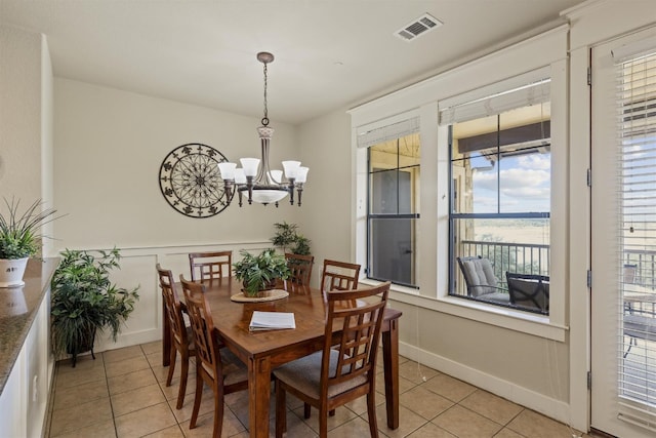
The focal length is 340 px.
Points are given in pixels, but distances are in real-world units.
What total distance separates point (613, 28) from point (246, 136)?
3760 mm

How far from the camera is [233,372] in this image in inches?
80.5

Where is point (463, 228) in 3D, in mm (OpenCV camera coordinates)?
(1345, 91, 3320)

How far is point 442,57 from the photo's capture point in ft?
9.48

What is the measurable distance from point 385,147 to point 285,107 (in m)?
1.37

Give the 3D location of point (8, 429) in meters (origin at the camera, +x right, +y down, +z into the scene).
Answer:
(-1.14, 0.75, 1.20)

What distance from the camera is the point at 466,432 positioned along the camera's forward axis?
220 cm

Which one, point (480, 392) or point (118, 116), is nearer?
point (480, 392)

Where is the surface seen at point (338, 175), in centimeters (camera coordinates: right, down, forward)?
(14, -55, 427)

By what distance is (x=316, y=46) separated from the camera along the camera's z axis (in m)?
2.72

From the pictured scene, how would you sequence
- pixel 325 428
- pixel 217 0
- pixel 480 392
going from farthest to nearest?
pixel 480 392, pixel 217 0, pixel 325 428

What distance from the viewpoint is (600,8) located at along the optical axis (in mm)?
2098

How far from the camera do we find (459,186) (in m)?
3.21

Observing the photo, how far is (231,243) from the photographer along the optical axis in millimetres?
4387

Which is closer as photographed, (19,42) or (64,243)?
(19,42)

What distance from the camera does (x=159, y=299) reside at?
3.86 m

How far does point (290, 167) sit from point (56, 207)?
2.52 m

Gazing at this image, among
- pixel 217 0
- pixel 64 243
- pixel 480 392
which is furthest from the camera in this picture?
pixel 64 243

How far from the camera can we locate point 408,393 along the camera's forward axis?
2693mm

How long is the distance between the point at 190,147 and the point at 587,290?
4.09 metres

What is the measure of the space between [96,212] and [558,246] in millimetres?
4214

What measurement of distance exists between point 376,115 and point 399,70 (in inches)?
24.4
